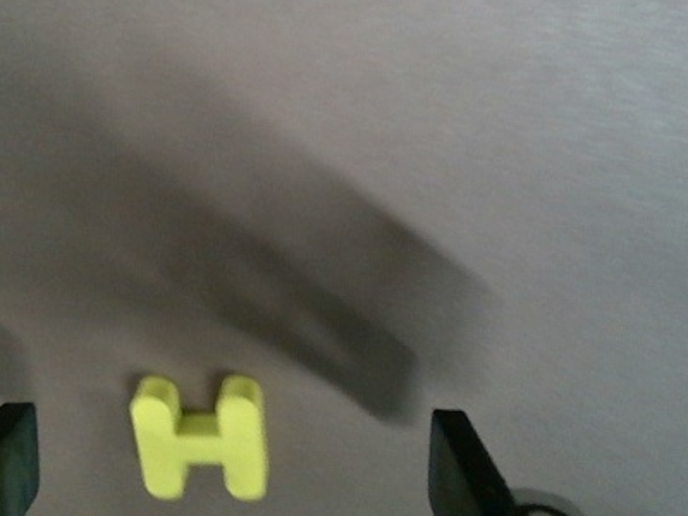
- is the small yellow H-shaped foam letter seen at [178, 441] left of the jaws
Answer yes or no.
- yes
